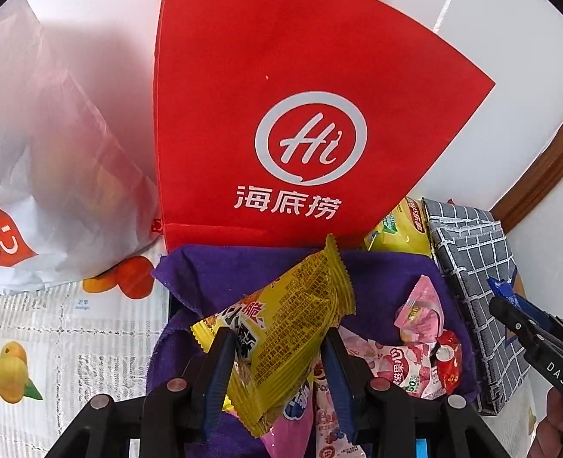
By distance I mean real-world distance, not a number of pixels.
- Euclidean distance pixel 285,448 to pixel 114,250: 224 millimeters.
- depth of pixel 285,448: 127 millimeters.
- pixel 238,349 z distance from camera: 112 millimeters.
